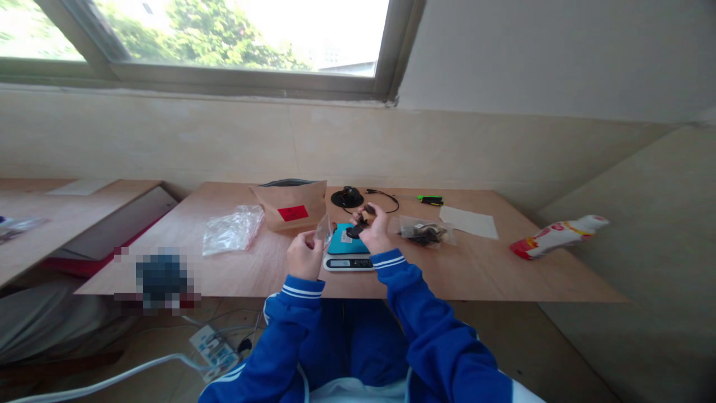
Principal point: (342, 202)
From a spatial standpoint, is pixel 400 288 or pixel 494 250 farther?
pixel 494 250

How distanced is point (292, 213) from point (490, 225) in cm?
64.7

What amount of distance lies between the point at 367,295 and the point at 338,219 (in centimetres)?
29.4

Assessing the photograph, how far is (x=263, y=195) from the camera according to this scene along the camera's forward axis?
16.02 inches

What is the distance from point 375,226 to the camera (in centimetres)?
35.4

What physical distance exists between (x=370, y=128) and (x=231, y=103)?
412 mm

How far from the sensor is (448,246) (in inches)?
19.22

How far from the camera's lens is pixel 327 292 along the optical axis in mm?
411

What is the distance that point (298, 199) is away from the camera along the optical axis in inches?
16.76

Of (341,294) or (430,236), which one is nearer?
(341,294)

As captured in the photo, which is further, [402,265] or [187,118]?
[187,118]

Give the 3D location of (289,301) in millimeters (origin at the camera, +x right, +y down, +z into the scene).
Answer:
(-79, 198, 268)

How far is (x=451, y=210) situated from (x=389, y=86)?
0.546 metres

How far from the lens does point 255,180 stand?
0.705 metres

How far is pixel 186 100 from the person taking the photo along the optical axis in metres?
0.504

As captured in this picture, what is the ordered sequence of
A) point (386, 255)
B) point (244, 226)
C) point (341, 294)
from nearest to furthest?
1. point (386, 255)
2. point (341, 294)
3. point (244, 226)

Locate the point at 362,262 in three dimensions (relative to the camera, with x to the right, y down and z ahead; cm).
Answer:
(5.3, 20.2, 45.0)

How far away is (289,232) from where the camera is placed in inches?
21.21

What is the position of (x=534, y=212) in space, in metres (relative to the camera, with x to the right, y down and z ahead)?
(0.945, 0.066, 0.876)

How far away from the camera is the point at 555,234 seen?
1.357 feet

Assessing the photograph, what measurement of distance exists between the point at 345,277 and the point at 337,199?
0.348 metres

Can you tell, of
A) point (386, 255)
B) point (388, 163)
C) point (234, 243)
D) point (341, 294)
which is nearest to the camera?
point (386, 255)

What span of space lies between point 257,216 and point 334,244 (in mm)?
277
